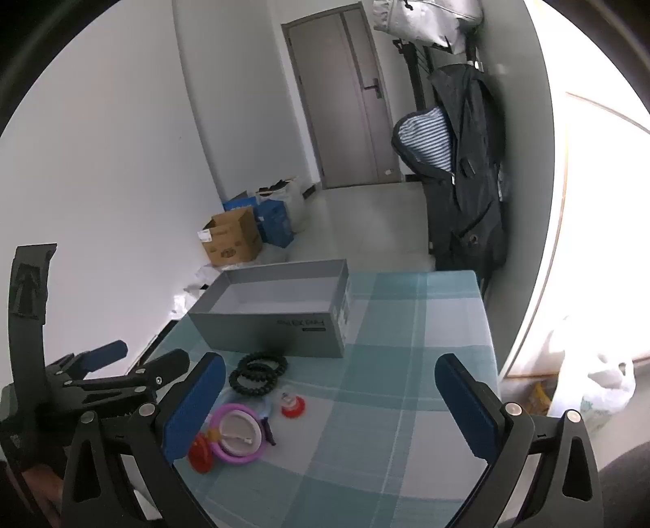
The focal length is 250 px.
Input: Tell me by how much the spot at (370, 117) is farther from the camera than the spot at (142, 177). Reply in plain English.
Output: The additional distance from the camera to the spot at (370, 117), beyond the spot at (142, 177), is 118.0 centimeters.
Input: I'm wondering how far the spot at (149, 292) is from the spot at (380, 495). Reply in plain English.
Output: Taking depth into account, the spot at (380, 495) and the spot at (149, 292) are 117.7 centimeters apart.
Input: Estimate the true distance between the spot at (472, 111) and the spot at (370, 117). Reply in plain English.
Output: The distance from the spot at (472, 111) to the spot at (370, 117) is 212.6 centimeters.
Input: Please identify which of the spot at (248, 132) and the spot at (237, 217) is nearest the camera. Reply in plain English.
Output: Of the spot at (248, 132) and the spot at (237, 217), the one in front from the camera's view is the spot at (237, 217).
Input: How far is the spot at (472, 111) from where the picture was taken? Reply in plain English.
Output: By my estimate, the spot at (472, 111) is 30.9 centimeters from the camera.
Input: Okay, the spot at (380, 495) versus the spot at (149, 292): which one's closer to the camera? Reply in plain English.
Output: The spot at (380, 495) and the spot at (149, 292) differ in depth, and the closer of them is the spot at (380, 495).
